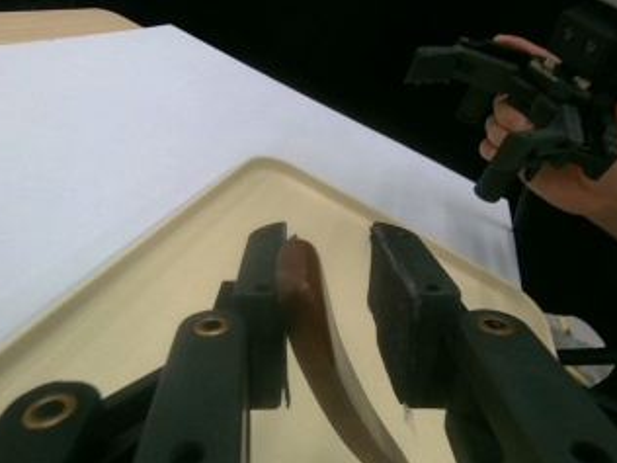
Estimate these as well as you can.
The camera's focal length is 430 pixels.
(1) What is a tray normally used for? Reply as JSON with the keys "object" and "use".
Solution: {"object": "tray", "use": "holding or carrying items"}
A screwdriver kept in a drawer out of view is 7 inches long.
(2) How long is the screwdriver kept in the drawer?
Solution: The screwdriver is 7 inches long.
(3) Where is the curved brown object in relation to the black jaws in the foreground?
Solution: It is between the two jaws, right next to the left one.
(4) what is distance of point (147, 395) to the camera
Give it in m. Reply in plain English.
Solution: Close to 0.066 meters.
(5) Which one is more in the foreground, the point at (311, 311) or point (307, 198)? Reply in plain English.
Solution: The point at (311, 311) is nearer the lens.
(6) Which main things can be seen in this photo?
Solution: The photo shows black gripper jaws, a curved brown object, a cream tray, a white surface, and a hand holding a black device.
(7) What depth would a depth sensor at the camera report for point (614, 149) in m? Reply in plain English.
Solution: It's about 0.260 meters away.
